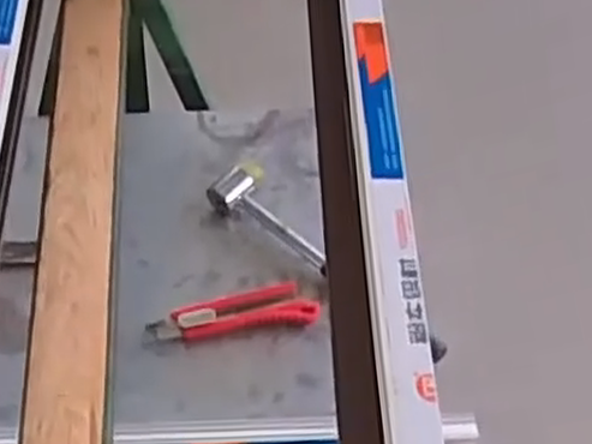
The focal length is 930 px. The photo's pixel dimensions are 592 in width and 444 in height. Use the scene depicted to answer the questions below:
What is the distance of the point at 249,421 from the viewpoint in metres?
0.80

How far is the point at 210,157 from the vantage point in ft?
3.22

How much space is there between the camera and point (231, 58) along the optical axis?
3.242 feet

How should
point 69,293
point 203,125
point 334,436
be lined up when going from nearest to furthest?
1. point 69,293
2. point 334,436
3. point 203,125

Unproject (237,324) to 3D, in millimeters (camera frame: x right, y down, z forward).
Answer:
(-54, 94, 850)

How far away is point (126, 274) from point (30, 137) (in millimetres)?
236

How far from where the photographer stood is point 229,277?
90.3 cm

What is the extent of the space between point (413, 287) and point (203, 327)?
306 mm

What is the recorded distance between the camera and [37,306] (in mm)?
627

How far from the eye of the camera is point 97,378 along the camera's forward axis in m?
0.61

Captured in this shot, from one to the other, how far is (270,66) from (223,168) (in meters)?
0.12

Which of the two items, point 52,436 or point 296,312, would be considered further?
point 296,312

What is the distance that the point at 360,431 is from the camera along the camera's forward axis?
0.86 m

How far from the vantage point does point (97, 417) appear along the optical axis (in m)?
0.59

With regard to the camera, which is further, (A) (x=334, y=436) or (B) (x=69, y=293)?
(A) (x=334, y=436)

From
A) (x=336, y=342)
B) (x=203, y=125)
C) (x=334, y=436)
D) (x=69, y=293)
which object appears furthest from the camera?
(x=203, y=125)

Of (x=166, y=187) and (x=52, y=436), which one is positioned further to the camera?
(x=166, y=187)

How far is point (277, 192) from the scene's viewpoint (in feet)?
3.16

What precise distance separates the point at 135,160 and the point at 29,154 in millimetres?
168

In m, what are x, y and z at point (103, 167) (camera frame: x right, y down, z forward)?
(-0.150, -0.043, 0.712)

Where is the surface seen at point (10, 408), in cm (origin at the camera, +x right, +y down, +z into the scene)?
(-25.3, 16.7, 79.8)

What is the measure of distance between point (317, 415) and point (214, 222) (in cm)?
22.4

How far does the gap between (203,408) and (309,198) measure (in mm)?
268
